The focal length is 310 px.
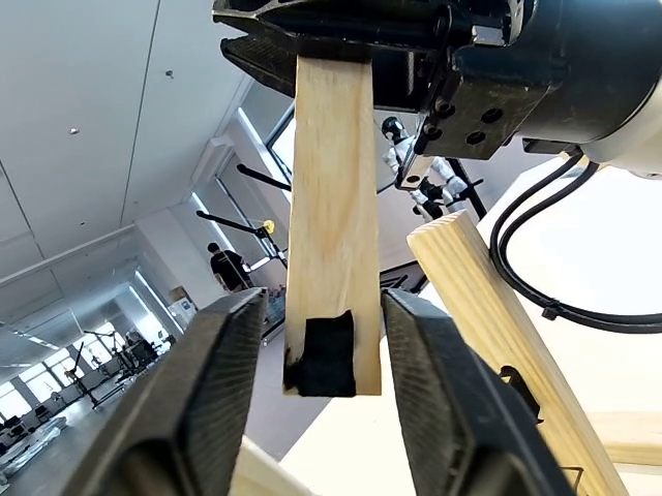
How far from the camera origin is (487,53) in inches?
3.66

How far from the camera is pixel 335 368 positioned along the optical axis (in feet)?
0.296

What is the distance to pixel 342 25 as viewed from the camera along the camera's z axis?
4.31 inches

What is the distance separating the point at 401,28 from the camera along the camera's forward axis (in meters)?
0.107

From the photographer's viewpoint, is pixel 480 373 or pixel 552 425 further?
pixel 552 425

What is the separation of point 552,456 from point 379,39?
0.420 feet

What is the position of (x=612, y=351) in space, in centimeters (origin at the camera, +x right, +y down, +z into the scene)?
(29.3, 8.4, 32.6)

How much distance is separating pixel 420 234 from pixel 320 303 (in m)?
0.112

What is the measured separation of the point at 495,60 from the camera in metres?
0.092

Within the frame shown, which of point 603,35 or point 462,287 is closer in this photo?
point 603,35

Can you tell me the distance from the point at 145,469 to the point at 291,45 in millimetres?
131

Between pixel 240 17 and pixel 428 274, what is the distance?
152 millimetres

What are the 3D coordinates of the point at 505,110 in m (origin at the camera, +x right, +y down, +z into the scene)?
(0.055, -0.051, 0.099)

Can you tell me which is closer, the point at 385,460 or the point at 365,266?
the point at 365,266

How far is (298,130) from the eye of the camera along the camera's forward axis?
0.110m

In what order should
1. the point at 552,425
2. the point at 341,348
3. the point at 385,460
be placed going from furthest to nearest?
the point at 385,460 > the point at 552,425 > the point at 341,348

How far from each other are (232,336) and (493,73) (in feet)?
0.335

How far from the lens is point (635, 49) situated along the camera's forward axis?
10.1 cm

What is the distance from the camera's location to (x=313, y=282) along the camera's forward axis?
0.097 meters

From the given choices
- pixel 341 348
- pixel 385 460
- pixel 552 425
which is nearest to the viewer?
pixel 341 348

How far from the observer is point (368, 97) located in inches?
4.55

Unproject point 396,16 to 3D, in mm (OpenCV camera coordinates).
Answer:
(22, -87, 107)

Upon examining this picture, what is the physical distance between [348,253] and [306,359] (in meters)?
0.035
